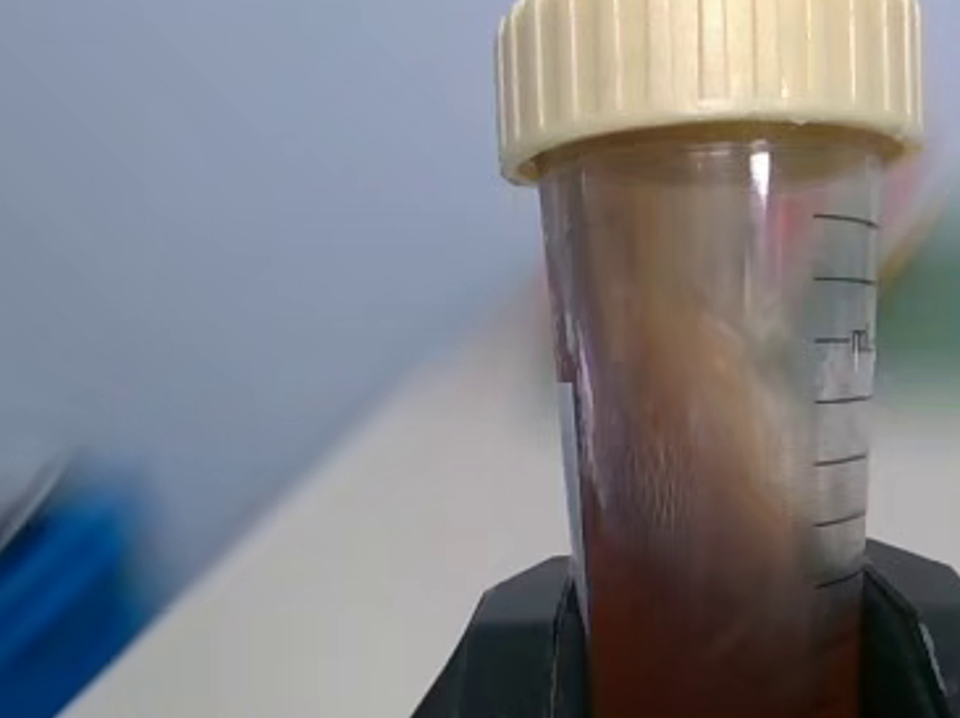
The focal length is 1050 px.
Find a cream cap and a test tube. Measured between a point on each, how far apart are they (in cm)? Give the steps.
Cream cap: pixel (693, 35), depth ≈ 6.7 cm
Test tube: pixel (709, 108), depth ≈ 6.8 cm
Gap across the image ≈ 0.5 cm
Depth gap = 6.8 - 6.7 = 0.1 cm
Straight-line distance = sqrt(gap across the image^2 + depth gap^2) = sqrt(0.5^2 + 0.1^2) = 0.5 cm
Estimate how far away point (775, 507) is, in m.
0.07
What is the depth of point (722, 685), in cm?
7.7
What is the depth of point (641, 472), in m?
0.08
